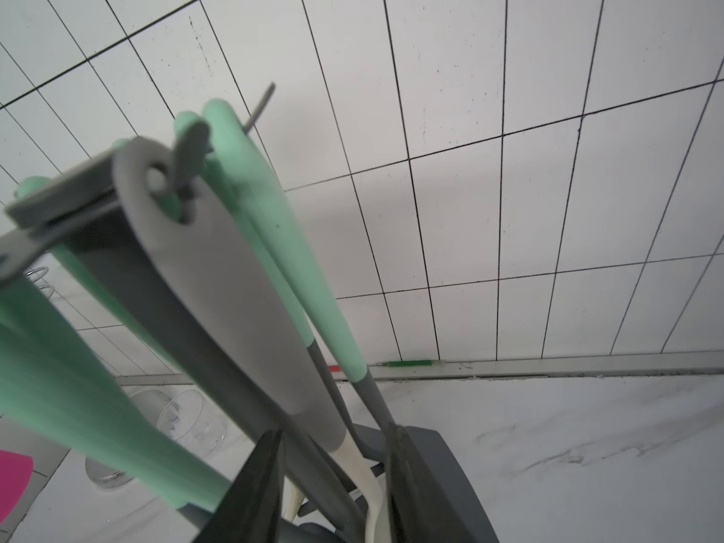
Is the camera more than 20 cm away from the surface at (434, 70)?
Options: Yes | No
Yes
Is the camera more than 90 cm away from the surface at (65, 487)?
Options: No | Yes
No
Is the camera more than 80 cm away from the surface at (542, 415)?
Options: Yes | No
No
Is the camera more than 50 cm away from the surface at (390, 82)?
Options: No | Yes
No
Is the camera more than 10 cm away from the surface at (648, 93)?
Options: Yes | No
Yes
